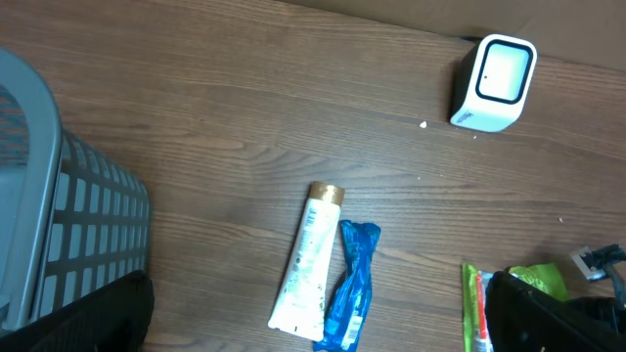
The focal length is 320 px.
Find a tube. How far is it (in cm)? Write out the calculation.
Location: (296, 318)
Edge pixels: (294, 333), (338, 186)
Size in pixels = √((338 − 294)² + (333 − 186)²) = 153 px
Real size ≈ 21.1 cm
Depth = focal length × real size / size in pixels = 320 × 21.1 / 153 = 44.1 cm
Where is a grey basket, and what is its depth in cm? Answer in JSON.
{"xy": [74, 200], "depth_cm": 24.1}
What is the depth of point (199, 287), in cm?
44.8
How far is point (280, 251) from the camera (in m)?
0.466
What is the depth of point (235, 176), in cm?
47.9
